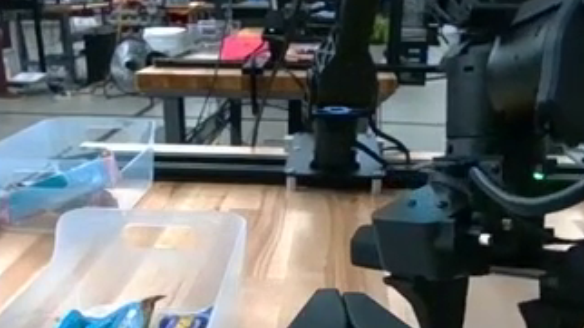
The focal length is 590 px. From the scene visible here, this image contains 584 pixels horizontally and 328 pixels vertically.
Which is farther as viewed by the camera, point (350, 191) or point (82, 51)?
point (82, 51)

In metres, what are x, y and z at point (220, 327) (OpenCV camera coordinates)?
(-0.042, 0.096, 0.338)

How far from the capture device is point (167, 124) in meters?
1.85

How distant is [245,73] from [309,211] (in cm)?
110.9

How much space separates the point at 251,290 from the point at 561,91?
317 mm

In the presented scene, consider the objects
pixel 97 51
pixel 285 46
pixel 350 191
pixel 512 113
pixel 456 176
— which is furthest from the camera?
pixel 97 51

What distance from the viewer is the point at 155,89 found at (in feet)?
5.78

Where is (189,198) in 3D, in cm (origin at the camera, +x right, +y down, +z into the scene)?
(-12.4, 4.3, 71.2)

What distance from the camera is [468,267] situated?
0.29 metres

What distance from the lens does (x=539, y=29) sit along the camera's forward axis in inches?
10.80

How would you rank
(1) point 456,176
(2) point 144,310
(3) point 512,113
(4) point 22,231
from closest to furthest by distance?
1. (3) point 512,113
2. (1) point 456,176
3. (2) point 144,310
4. (4) point 22,231

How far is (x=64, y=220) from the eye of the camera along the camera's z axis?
42.9cm

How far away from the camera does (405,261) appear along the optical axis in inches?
11.74

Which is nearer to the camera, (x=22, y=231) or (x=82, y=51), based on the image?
(x=22, y=231)

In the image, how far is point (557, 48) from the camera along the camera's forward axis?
0.817 feet

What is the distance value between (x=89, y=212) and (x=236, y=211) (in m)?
0.25

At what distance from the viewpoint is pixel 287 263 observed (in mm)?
541

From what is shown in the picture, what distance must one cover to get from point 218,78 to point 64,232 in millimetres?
1328

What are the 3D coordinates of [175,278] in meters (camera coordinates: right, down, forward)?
(-0.099, 0.097, 0.489)

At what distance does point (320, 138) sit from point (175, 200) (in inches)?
7.72

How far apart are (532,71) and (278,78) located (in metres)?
1.50

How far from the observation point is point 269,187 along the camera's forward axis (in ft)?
2.45

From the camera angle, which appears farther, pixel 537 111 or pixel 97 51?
pixel 97 51
